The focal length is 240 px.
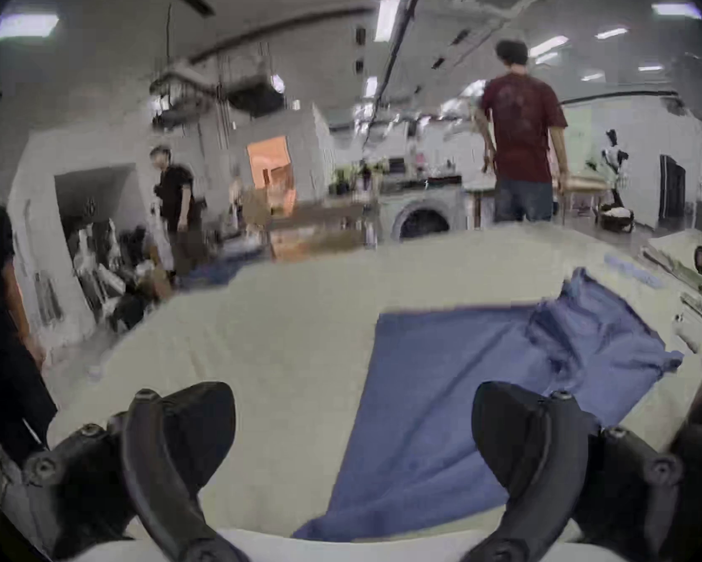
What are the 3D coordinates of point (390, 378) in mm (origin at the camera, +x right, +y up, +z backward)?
(64, -163, -371)

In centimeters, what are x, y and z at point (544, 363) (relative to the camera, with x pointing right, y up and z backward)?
(33.3, -14.6, -30.8)

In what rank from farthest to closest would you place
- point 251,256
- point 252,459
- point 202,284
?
point 251,256
point 202,284
point 252,459

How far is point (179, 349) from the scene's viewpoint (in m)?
0.54

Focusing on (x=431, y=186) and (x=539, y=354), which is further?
(x=431, y=186)

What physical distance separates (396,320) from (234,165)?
661.9 centimetres

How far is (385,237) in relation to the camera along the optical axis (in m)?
1.52

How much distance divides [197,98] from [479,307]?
648.5cm

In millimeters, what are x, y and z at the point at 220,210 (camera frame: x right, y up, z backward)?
(-3376, 1796, -5373)

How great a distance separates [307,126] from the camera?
5.30 meters

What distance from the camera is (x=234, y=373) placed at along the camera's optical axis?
0.44 m

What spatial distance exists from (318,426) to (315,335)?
24.5 cm

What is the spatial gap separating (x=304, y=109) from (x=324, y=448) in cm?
682.9

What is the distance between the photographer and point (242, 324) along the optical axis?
62.5cm

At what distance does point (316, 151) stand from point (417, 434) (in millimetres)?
6506

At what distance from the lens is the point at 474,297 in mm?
565

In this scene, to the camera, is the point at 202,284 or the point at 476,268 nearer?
the point at 476,268

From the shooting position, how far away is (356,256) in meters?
1.04

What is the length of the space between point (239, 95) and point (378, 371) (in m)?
5.84

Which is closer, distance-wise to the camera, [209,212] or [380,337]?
[380,337]

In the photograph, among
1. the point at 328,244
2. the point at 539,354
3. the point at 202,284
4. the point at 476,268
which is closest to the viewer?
the point at 539,354

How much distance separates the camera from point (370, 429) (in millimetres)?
297

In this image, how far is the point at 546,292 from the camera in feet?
1.63
